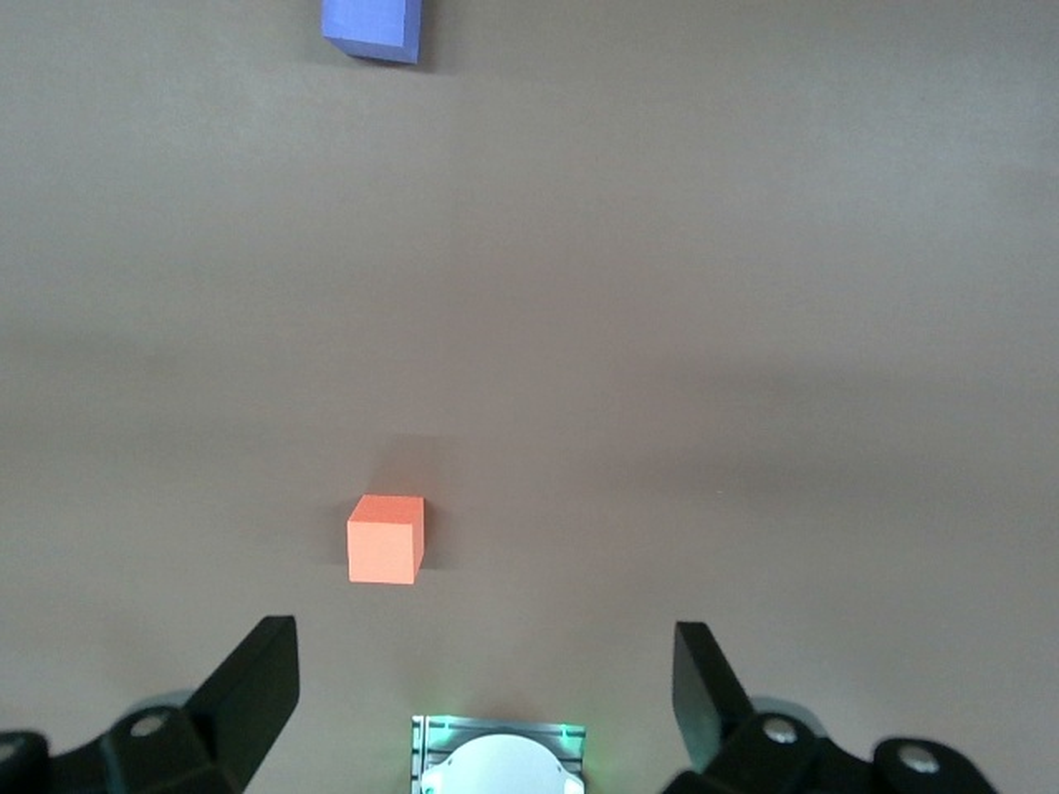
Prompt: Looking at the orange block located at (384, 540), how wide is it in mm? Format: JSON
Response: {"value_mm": 72}

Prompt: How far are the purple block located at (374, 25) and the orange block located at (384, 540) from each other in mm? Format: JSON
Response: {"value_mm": 421}

